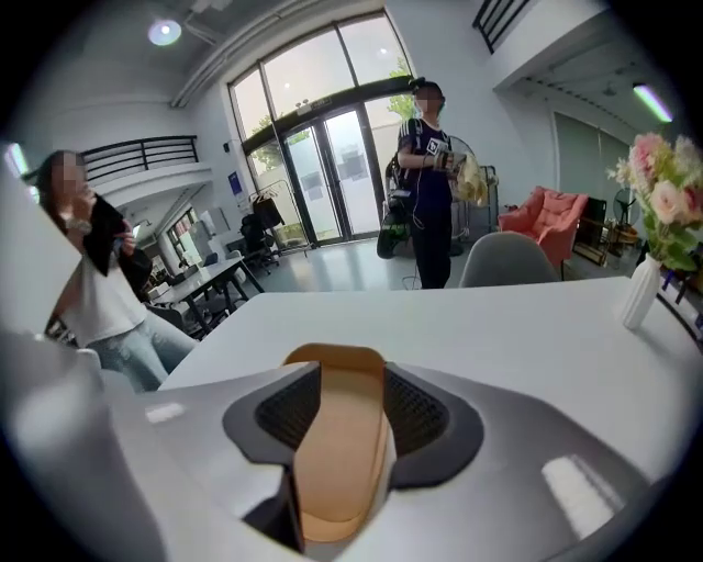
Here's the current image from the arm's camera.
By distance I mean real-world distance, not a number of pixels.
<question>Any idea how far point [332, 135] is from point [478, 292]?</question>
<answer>332 cm</answer>
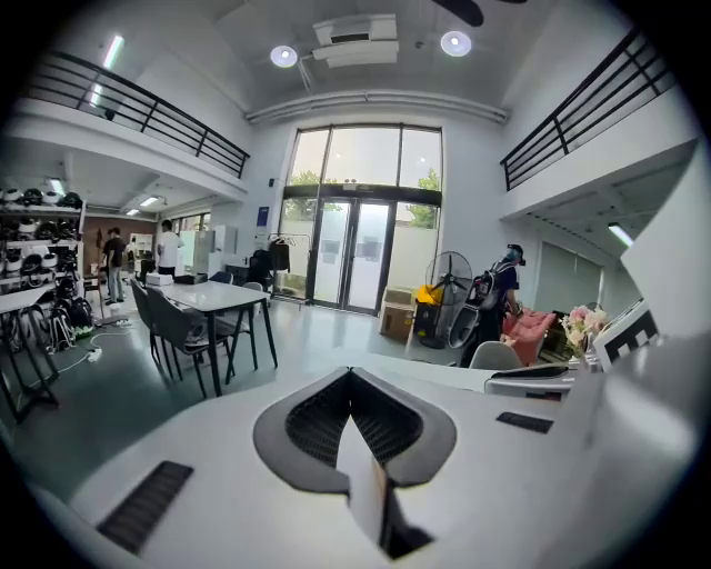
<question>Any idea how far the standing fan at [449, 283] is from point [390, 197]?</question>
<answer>208 cm</answer>
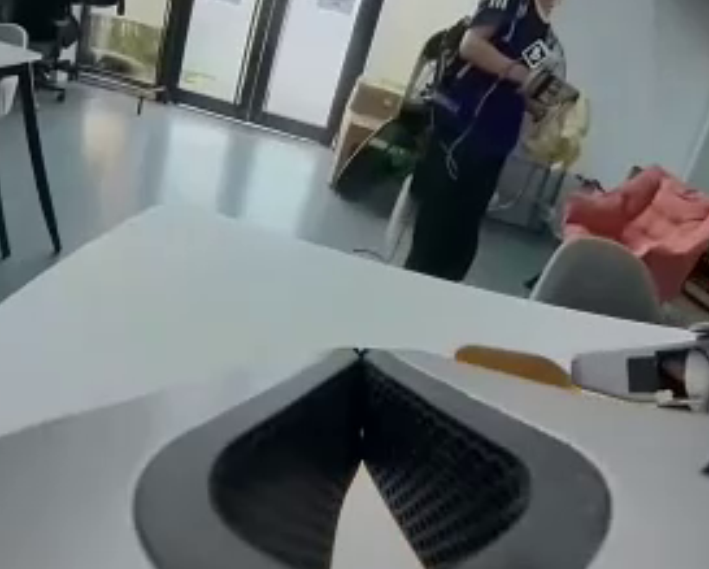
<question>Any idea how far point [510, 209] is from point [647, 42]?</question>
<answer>183 cm</answer>
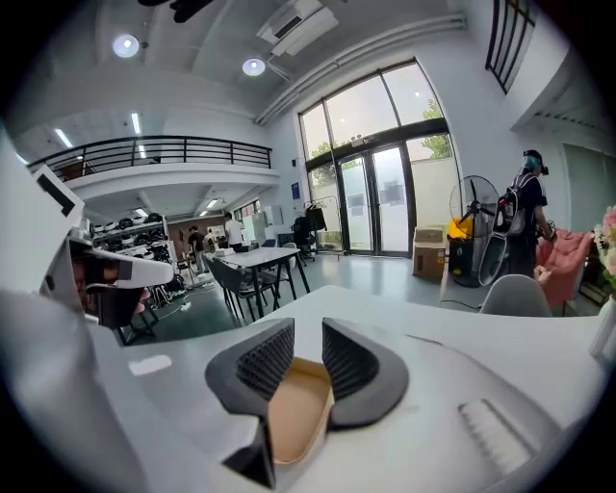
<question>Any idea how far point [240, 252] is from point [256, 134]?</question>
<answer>424 cm</answer>
